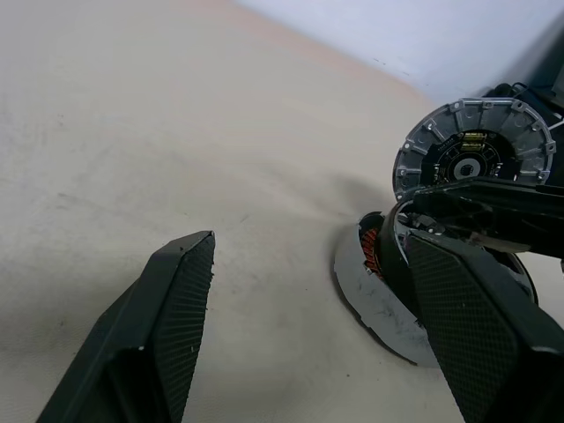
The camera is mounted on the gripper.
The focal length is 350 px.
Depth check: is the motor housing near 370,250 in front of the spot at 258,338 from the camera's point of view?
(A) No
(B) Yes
A
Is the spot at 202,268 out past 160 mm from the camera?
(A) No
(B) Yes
A
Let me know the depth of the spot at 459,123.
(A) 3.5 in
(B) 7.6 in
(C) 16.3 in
B
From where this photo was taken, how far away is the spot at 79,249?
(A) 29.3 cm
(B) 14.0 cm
B
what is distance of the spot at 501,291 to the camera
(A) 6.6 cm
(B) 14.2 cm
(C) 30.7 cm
A
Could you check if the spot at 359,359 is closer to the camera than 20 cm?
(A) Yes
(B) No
A
